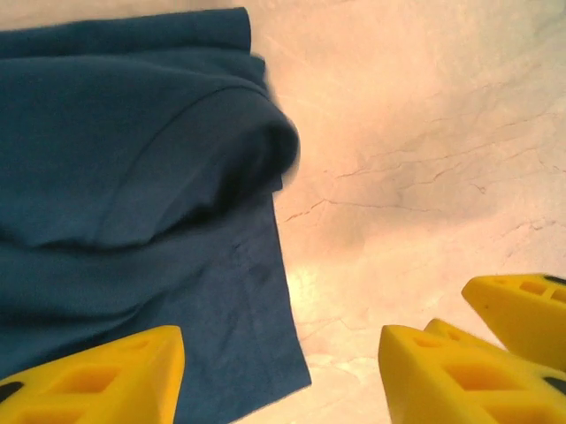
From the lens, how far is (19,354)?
0.143m

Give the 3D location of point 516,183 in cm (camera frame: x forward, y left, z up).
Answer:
(28.3, -19.6, 2.5)

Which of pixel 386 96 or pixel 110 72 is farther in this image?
pixel 386 96

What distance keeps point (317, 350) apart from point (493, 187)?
0.186m

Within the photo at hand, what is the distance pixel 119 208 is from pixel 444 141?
0.211m

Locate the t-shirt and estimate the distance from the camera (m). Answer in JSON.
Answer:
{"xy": [133, 177], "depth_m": 0.149}

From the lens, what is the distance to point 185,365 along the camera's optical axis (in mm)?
194

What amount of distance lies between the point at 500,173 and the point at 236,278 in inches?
8.84

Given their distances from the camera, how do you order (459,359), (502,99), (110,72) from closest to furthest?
(459,359)
(110,72)
(502,99)

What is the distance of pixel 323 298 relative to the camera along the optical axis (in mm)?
229

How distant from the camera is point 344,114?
0.204 metres

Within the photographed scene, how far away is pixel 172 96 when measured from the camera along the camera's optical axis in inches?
5.80

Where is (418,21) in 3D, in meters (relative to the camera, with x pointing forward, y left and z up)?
(0.210, -0.086, 0.117)

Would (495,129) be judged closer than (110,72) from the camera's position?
No

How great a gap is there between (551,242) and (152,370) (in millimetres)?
378

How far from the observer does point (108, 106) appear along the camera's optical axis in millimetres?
139

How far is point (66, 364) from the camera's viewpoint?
0.070m

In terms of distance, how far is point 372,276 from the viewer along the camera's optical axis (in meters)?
0.242
